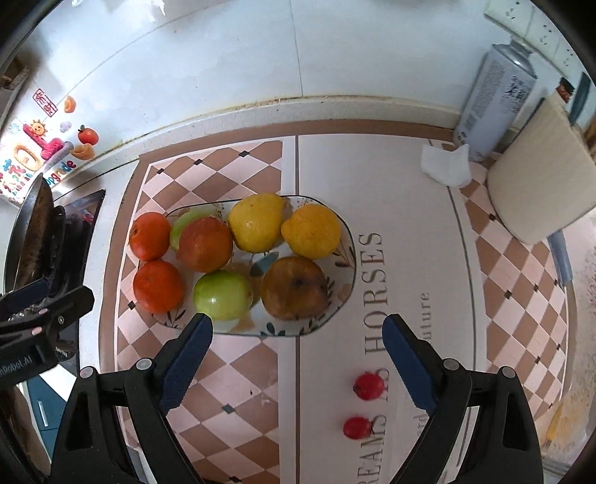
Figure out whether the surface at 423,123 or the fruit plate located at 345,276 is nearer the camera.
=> the fruit plate located at 345,276
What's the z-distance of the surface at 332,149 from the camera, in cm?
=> about 31.8 centimetres
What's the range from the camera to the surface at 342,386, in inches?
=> about 8.7 inches
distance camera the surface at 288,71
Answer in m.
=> about 0.257 metres
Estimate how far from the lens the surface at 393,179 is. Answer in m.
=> about 0.292 metres
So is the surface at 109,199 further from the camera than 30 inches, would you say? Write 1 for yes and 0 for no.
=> 0
